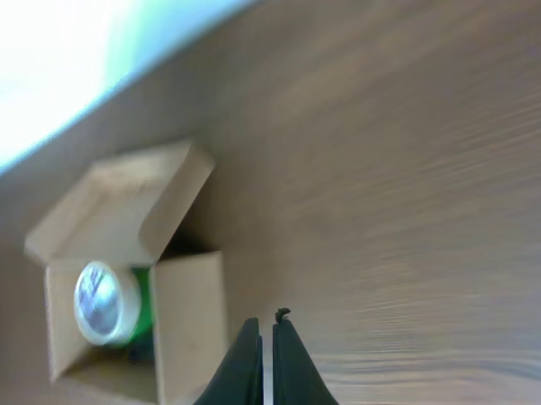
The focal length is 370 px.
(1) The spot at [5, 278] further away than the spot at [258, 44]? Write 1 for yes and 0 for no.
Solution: 1
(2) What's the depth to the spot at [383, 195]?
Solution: 331 millimetres.
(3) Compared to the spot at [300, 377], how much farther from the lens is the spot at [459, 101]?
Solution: 236 millimetres.
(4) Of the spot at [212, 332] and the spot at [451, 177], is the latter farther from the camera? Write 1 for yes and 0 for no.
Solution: 0
